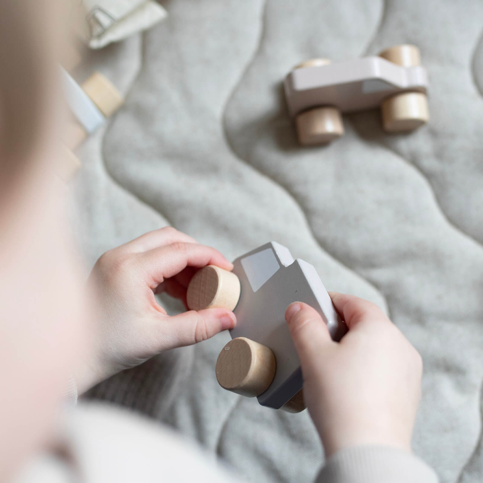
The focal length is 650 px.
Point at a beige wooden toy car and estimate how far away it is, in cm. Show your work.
Position in the image: (358, 93)
Endpoints: (288, 104), (427, 81)
Size in the image = √((427 − 288)² + (104 − 81)²) = 141 px
Actual size ≈ 8.7 cm
Depth = focal length × actual size / size in the image = 650 × 8.7 / 141 = 40.1 cm
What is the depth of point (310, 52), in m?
0.431
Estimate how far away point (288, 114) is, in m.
0.426
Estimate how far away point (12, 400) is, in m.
0.232
